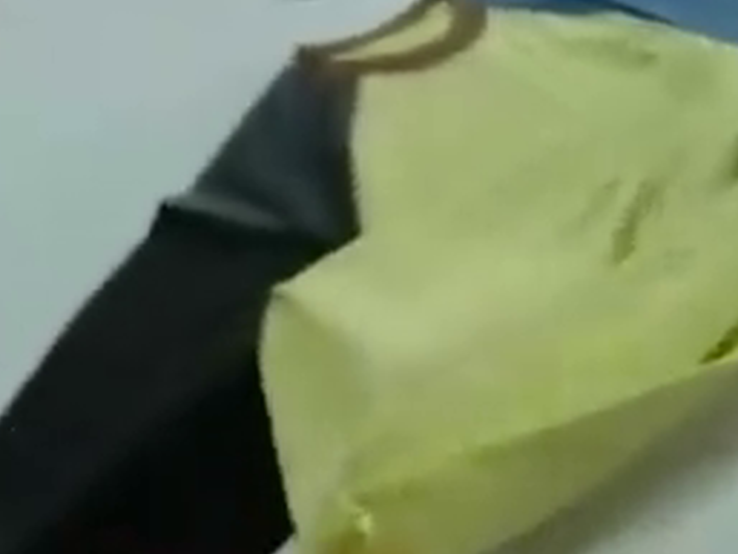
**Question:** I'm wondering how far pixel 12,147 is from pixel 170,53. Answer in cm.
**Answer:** 12.7 cm

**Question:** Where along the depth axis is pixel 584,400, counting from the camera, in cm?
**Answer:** 15.9 cm

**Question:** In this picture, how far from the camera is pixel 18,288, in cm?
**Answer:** 25.3 cm

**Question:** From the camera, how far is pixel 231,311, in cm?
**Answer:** 22.9 cm

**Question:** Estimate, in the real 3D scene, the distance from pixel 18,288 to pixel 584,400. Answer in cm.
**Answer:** 24.5 cm

